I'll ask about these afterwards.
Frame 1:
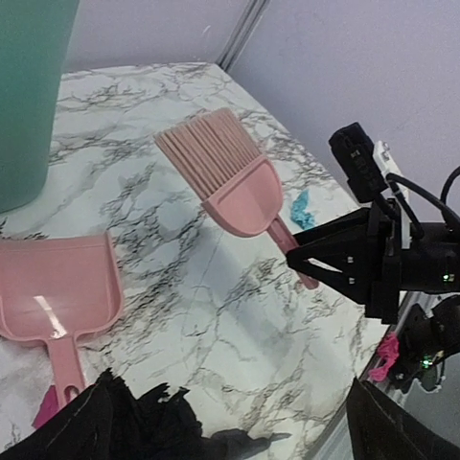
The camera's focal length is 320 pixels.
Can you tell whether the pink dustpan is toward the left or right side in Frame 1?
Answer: left
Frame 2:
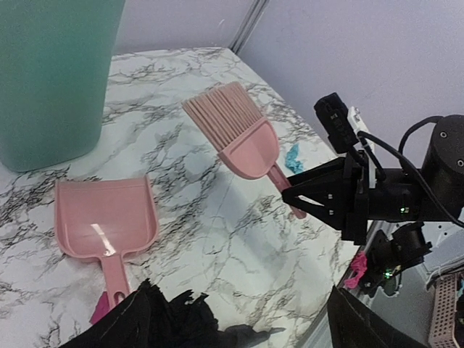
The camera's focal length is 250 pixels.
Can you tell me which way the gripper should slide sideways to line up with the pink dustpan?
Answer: left
